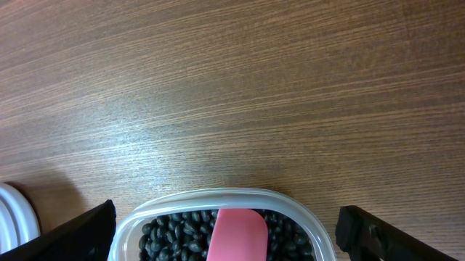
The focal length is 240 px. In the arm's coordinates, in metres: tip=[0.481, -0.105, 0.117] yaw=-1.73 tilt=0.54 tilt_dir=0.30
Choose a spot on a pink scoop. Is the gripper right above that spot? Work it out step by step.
Pink scoop: pixel (240, 236)
Going straight down, the gripper lands at: (254, 188)
Gap right in the picture ~ -0.007 m
Gap up in the picture ~ -0.030 m
Picture right, in the arm's axes = (cos(yaw), sin(yaw)) = (cos(-1.73), sin(-1.73)) = (-0.159, -0.987)
Picture up, in the arm's axes = (-sin(yaw), cos(yaw)) = (0.987, -0.159)
Move = gap right * picture right + gap up * picture up = -0.007 * (-0.159, -0.987) + (-0.030) * (0.987, -0.159) = (-0.028, 0.012) m
Goal = tip + move = (0.481, -0.105) + (-0.028, 0.012) = (0.453, -0.093) m
Length of the move = sqrt((-0.028)**2 + 0.012**2) = 0.030 m
Lined up (within 0.02 m)? 0.030 >= 0.02, so no
